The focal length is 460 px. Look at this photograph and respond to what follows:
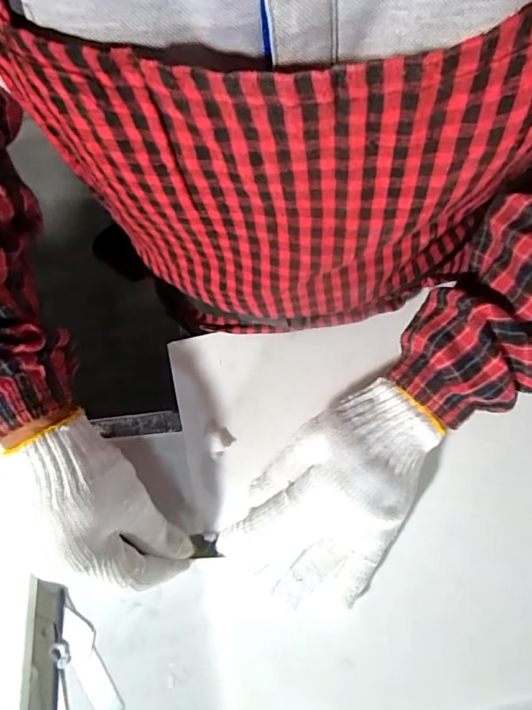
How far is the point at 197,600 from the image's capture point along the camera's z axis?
32.9 cm

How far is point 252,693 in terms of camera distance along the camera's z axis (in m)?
0.310

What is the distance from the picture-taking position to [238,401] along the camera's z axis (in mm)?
357

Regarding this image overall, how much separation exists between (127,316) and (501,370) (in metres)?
1.064

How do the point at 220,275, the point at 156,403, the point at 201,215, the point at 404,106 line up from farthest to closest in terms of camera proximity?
the point at 156,403 → the point at 220,275 → the point at 201,215 → the point at 404,106

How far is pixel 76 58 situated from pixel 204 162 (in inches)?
2.04

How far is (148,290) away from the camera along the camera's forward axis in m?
1.241

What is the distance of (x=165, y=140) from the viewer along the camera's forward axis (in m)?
0.184

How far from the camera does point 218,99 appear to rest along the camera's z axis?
156 millimetres

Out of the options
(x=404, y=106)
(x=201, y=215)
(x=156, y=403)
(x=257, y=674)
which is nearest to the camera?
(x=404, y=106)

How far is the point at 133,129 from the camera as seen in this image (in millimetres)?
182

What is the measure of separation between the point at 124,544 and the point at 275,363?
165mm

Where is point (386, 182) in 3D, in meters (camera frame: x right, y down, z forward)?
(0.048, -0.069, 0.189)

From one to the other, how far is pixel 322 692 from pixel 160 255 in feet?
1.030

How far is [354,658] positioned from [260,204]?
30.1 cm

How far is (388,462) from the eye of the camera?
0.291 metres

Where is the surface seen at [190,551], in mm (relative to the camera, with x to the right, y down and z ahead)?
(-53, 140, 323)

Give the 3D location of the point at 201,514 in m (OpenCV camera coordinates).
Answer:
(-0.048, 0.120, 0.341)

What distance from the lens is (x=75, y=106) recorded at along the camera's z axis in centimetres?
17.9

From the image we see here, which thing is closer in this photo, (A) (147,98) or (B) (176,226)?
(A) (147,98)

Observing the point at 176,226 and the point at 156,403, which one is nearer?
the point at 176,226

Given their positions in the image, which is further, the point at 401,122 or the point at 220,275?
the point at 220,275

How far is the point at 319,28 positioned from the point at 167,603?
0.348 metres
